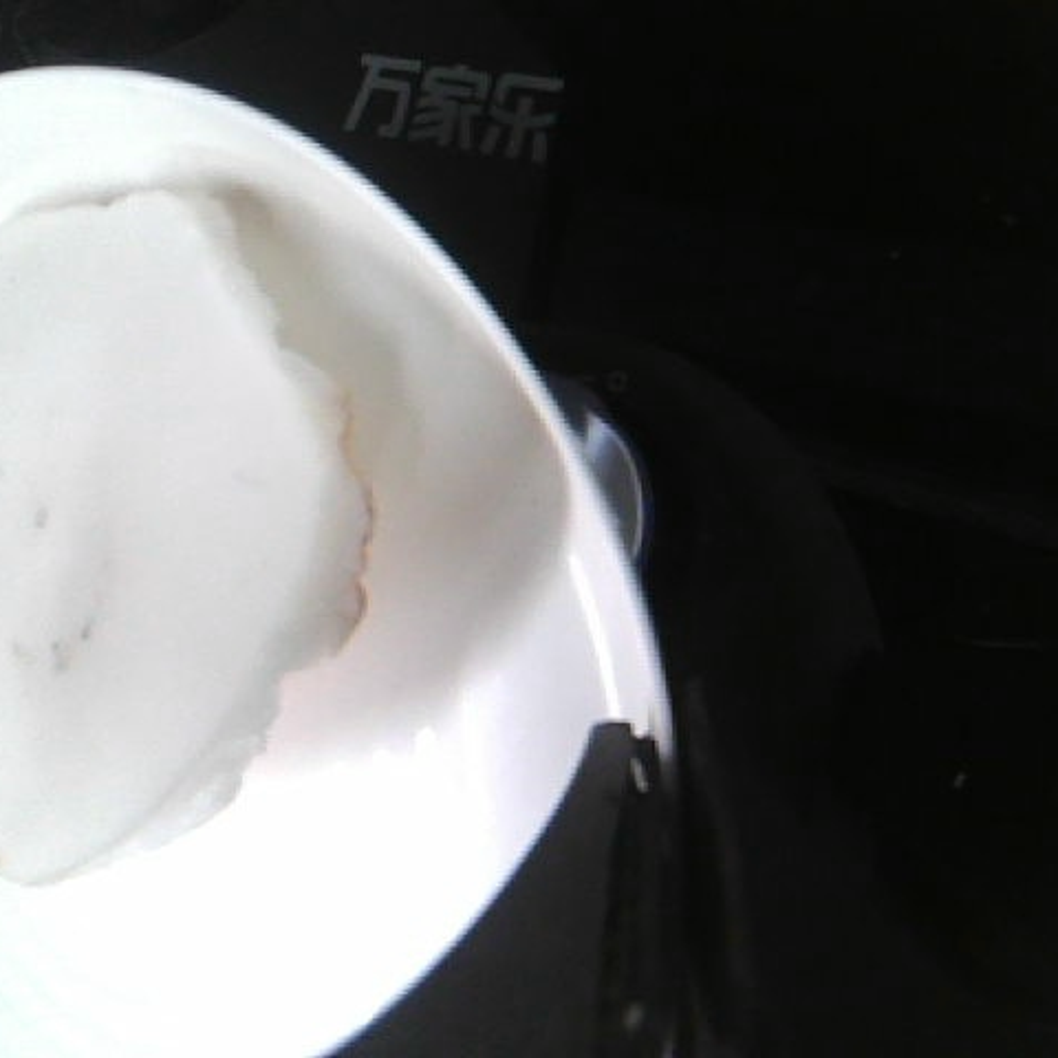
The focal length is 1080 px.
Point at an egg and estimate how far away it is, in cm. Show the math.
Position in the image: (162, 505)
Opposite edges: (159, 190), (159, 840)
Size in the image = 840 - 190 = 650 px
True size ≈ 7.8 cm
Depth = focal length × true size / size in the image = 1080 × 7.8 / 650 = 13.0 cm
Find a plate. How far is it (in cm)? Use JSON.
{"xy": [261, 937], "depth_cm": 13.4}
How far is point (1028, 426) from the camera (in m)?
0.16
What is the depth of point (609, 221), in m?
0.18
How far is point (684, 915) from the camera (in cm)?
8.4
